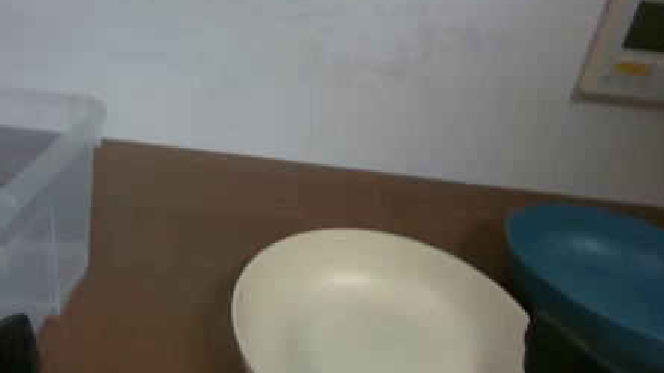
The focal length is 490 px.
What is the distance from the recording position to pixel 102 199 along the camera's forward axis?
1.566 feet

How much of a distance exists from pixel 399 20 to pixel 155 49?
0.957 ft

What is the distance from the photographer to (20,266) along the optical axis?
258mm

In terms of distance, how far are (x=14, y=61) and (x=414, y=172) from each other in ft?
1.75

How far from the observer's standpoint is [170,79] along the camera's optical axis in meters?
0.58

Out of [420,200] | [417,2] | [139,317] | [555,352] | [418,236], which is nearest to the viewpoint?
[555,352]

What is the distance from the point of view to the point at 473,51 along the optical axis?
1.902 feet

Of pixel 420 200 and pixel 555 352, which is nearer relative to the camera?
pixel 555 352

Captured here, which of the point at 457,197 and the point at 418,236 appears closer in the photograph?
the point at 418,236

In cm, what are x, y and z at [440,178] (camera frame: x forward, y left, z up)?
(65.5, -14.0, 1.2)

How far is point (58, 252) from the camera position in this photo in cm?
31.1

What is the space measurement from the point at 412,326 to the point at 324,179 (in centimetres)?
25.3

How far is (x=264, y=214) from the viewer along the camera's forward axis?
19.93 inches

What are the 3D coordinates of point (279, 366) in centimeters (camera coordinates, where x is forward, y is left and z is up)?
(32.7, 3.6, -12.0)

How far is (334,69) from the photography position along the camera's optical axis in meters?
0.58

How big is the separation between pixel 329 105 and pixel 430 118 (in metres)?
0.13

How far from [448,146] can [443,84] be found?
0.08 meters

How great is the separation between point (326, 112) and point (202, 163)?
16.7 cm

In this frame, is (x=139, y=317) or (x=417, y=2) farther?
(x=417, y=2)

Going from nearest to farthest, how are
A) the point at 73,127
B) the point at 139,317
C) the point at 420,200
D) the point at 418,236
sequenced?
the point at 73,127, the point at 139,317, the point at 418,236, the point at 420,200

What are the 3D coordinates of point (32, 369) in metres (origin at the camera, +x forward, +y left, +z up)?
(0.089, 0.058, -0.036)

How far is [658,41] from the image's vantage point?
0.57 m

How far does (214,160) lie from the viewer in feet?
1.98
